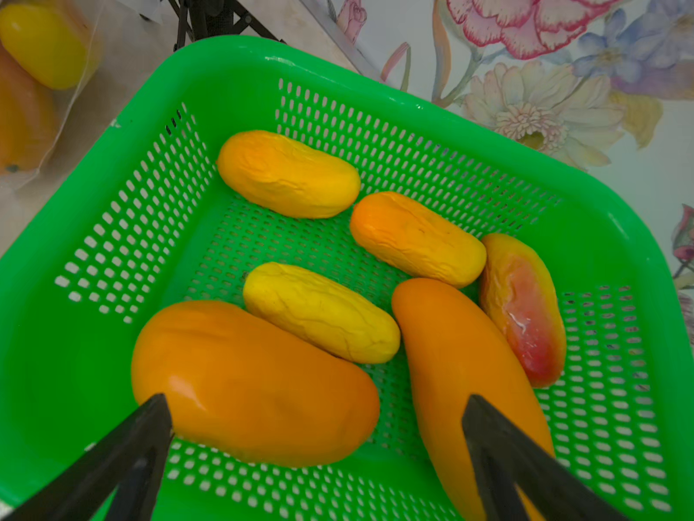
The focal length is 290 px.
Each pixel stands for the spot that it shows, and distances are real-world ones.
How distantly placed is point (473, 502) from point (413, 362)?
7.3cm

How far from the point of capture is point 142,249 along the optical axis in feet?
0.576

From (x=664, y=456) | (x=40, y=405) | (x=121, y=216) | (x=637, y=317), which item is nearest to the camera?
(x=40, y=405)

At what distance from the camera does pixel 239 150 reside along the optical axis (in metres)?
0.208

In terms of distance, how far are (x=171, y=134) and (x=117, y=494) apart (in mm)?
174

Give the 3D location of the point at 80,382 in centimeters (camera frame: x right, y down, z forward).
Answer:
(-13.6, 5.8, 13.8)

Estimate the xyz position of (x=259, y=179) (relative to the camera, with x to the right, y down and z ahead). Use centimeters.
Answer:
(-6.5, -5.5, 20.7)

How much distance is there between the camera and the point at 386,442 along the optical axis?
8.56 inches

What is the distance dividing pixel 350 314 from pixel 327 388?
4.7 cm

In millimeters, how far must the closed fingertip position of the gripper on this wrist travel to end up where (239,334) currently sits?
81

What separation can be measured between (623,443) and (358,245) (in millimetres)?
212

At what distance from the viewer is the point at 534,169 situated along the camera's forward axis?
0.231 meters

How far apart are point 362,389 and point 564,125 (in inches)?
10.96

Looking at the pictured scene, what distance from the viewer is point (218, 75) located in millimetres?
189

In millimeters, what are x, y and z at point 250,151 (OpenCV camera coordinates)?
(-72, -75, 208)

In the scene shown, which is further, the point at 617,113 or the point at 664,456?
the point at 617,113

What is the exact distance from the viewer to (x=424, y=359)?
0.668ft

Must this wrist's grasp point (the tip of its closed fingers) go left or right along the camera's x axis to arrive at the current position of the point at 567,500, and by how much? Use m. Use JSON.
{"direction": "right", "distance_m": 0.052}

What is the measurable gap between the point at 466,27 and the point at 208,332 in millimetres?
344

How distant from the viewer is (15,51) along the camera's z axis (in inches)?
6.67

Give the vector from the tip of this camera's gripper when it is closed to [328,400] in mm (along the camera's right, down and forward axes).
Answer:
(-2, 24, 67)

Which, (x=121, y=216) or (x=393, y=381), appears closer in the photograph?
(x=121, y=216)

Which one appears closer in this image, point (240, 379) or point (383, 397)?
point (240, 379)

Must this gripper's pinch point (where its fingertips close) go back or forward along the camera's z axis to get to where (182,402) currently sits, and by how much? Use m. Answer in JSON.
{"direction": "forward", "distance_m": 0.036}

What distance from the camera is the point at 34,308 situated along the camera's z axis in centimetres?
11.6

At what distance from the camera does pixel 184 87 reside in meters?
0.175

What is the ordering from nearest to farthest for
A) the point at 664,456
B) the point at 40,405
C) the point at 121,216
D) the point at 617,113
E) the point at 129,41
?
the point at 40,405, the point at 121,216, the point at 664,456, the point at 617,113, the point at 129,41
